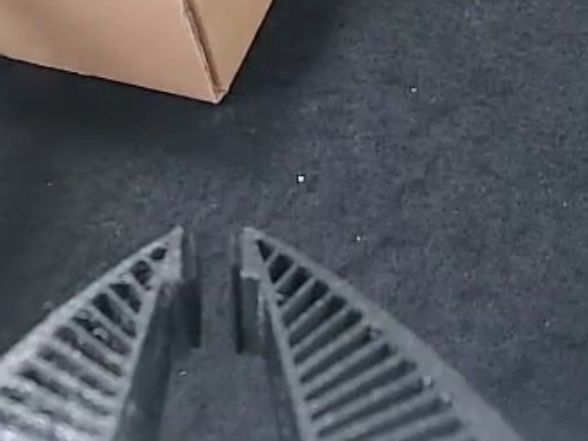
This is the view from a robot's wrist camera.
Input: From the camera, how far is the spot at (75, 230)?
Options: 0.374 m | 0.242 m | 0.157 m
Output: 0.242 m
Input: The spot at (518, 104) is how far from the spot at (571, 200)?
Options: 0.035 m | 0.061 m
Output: 0.035 m
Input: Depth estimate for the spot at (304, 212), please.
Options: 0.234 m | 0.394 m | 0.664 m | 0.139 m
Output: 0.234 m
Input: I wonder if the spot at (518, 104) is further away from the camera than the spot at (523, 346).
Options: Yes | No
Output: Yes
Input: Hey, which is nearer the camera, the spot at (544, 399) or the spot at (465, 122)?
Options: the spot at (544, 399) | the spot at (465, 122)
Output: the spot at (544, 399)
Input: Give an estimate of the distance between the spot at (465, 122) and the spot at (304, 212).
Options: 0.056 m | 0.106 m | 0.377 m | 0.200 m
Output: 0.056 m
